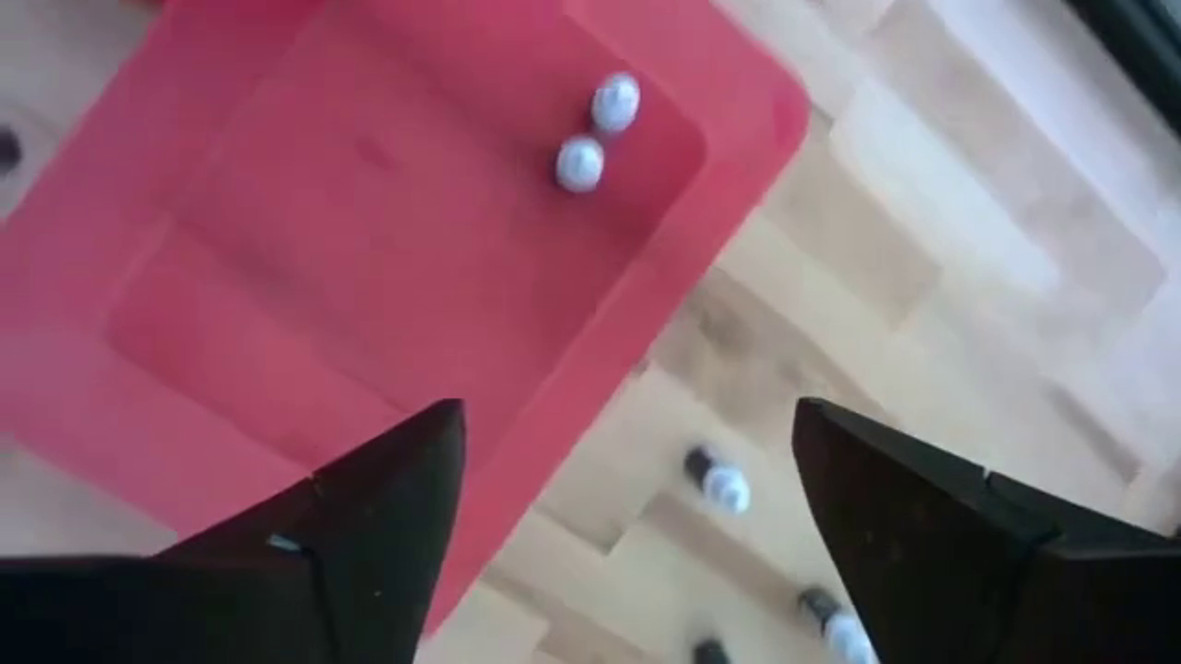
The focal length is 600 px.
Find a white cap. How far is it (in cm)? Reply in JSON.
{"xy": [617, 94], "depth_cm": 22.3}
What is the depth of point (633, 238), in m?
0.277
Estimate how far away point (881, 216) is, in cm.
29.7
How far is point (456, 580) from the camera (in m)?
0.283
